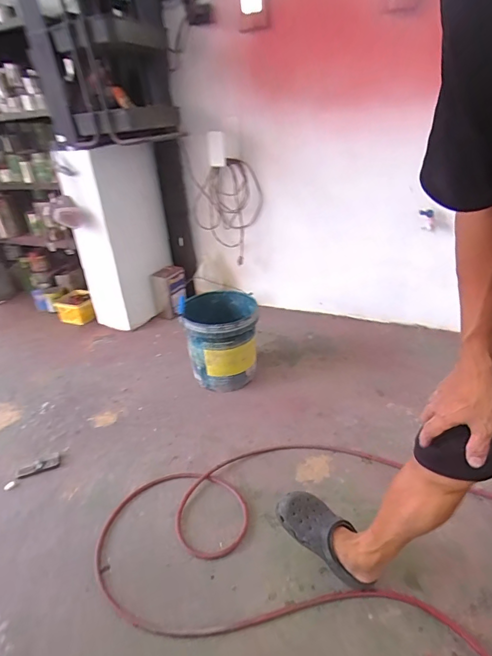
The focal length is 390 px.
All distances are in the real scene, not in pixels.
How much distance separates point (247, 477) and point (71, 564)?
1.690ft

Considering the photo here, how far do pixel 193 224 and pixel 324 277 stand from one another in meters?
0.765

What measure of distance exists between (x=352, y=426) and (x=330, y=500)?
33.4cm

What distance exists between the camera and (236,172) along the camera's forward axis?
190.0 cm

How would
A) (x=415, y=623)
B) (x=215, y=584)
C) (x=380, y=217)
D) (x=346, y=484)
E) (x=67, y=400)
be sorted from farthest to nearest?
(x=380, y=217) > (x=67, y=400) > (x=346, y=484) > (x=215, y=584) > (x=415, y=623)

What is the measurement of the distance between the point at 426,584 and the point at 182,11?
2.328m

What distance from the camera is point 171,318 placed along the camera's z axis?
2193 mm

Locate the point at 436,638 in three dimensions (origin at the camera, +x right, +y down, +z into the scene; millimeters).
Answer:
(400, 654, 827)

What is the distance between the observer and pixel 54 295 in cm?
236.1

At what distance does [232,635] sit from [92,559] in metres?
0.403

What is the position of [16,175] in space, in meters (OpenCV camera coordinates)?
(-1.300, -0.864, 2.224)

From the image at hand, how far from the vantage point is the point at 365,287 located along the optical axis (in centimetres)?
194.7

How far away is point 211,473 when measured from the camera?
1.220 metres

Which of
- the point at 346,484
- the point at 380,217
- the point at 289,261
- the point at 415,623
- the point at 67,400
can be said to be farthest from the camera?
the point at 289,261

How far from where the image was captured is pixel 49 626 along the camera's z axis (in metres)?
0.889

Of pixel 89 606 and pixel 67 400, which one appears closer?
pixel 89 606

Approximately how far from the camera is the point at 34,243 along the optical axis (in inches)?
98.47

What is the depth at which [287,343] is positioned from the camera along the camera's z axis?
6.203 ft

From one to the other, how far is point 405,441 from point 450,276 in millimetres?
859

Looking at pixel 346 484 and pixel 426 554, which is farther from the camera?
pixel 346 484

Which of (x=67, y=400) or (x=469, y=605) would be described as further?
(x=67, y=400)

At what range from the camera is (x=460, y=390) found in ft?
1.714

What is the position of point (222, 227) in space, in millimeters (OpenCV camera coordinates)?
(-126, -530, 2079)
